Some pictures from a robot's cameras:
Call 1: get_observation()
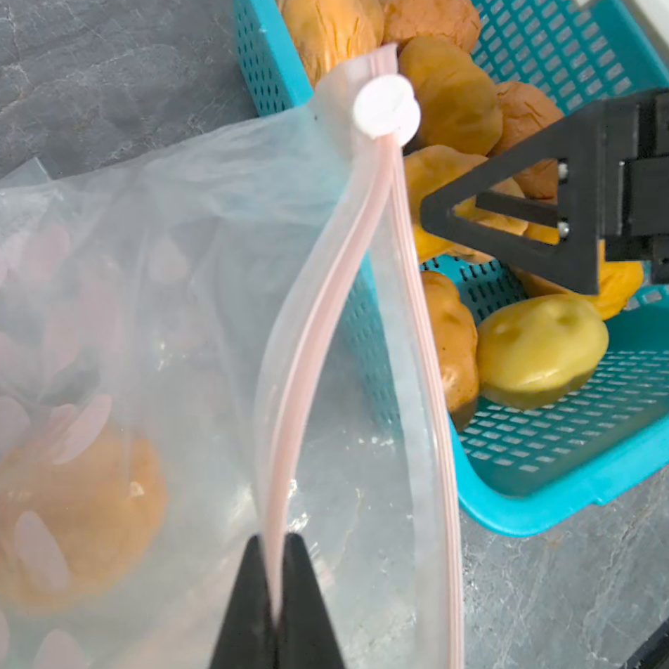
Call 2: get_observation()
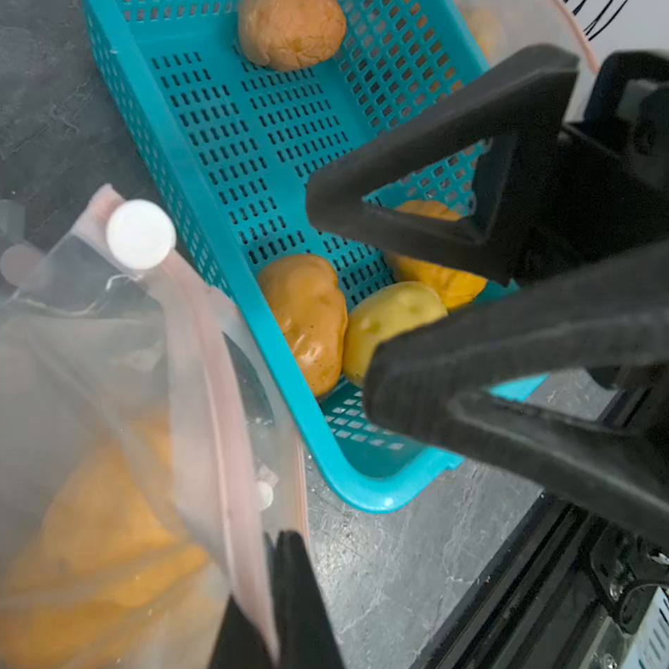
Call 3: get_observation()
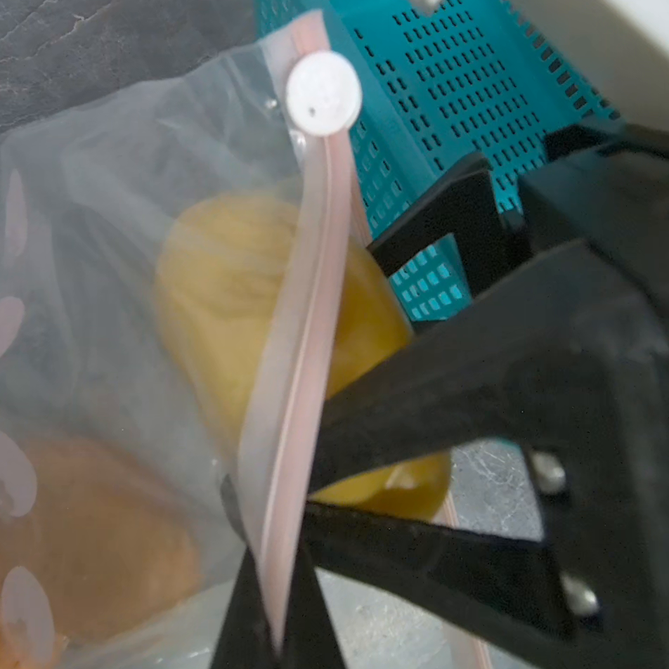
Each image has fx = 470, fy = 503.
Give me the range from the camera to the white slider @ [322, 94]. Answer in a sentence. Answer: The white slider @ [322, 94] has a depth from the camera of 9.7 cm.
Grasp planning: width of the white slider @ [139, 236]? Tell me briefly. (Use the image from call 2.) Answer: The true width of the white slider @ [139, 236] is 1.7 cm.
